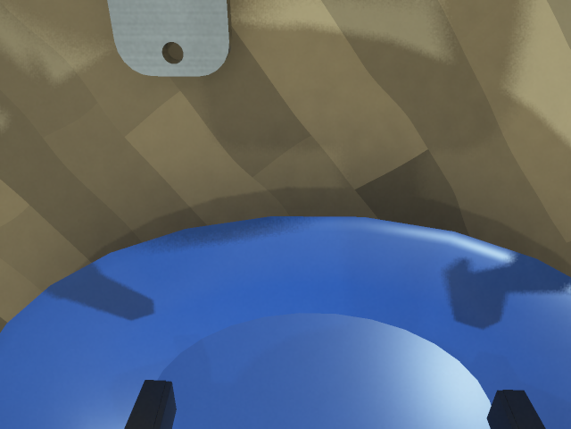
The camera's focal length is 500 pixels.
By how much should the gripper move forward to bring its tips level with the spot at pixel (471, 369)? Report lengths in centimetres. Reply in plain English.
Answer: 1.8 cm from the fingertips.
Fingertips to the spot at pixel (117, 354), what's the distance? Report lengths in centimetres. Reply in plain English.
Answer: It measures 5.5 cm.
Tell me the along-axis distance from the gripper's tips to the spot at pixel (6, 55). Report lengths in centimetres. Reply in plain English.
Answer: Still 3.0 cm.
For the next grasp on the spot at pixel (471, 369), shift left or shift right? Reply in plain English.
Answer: Hmm, right.
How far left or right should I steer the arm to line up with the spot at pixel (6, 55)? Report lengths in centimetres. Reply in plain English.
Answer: 6.6 cm to the left.
